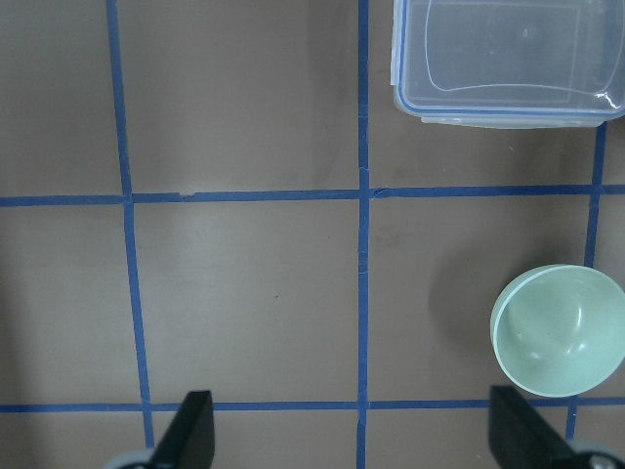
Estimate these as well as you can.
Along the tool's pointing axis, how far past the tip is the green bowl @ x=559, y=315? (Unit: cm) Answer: 32.0 cm
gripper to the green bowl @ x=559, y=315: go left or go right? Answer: right
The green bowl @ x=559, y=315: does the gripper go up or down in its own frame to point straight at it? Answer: down
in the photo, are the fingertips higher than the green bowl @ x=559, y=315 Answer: no
